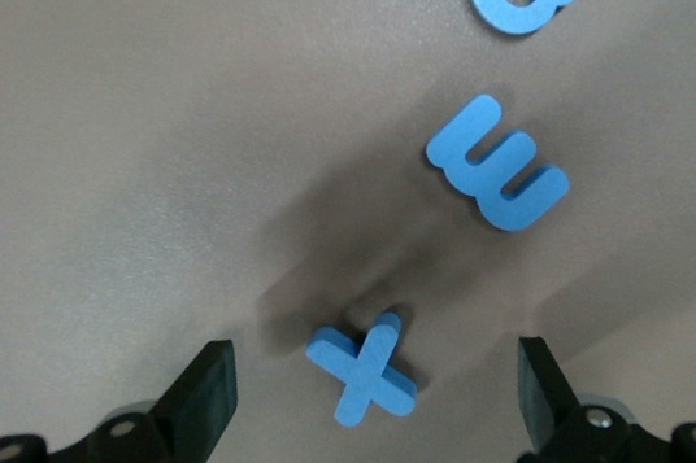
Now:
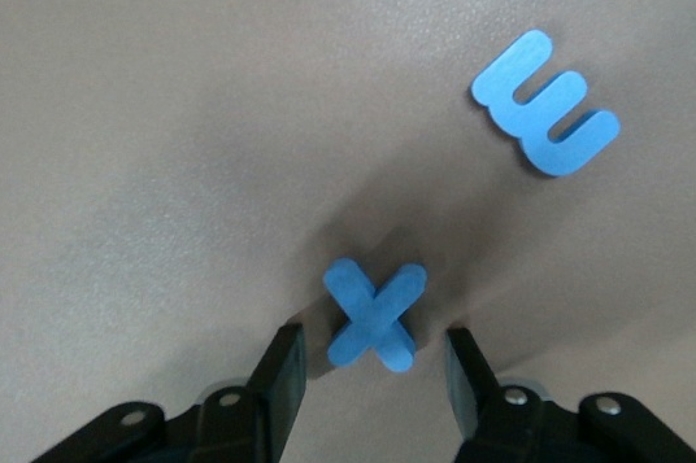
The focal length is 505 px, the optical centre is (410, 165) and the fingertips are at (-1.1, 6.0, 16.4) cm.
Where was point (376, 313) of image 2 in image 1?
[364, 370]
